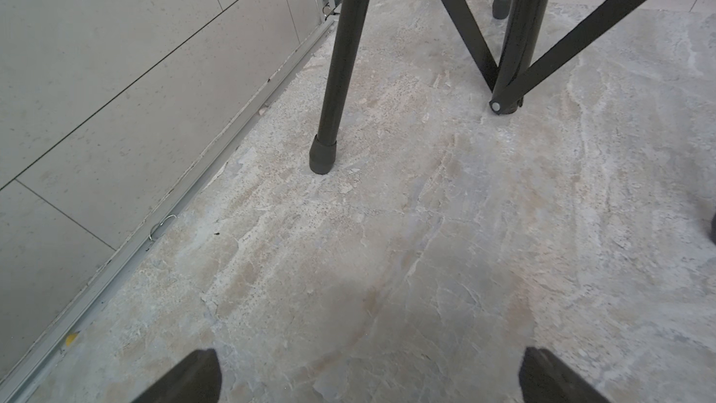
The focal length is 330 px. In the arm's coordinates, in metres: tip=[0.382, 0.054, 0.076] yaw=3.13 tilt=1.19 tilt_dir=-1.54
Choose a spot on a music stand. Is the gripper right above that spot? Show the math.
Music stand: at (347, 34)
Spot straight below the gripper: (388, 402)
Gap right in the image: about -0.010 m
Gap up in the image: about 0.138 m
Image right, in the arm's axes = (cos(yaw), sin(yaw)) = (cos(3.13), sin(3.13)) = (-1.000, 0.012)
Image up, in the arm's axes = (-sin(yaw), cos(yaw)) = (-0.012, -1.000)
Move = gap right * image right + gap up * image up = -0.010 * (-1.000, 0.012) + 0.138 * (-0.012, -1.000) = (0.008, -0.138) m
Goal = tip + move = (0.382, 0.054) + (0.008, -0.138) = (0.390, -0.084) m
Length of the move = sqrt(0.008^2 + (-0.138)^2) = 0.138 m
Lined up (within 0.02 m)? 0.138 >= 0.02, so no
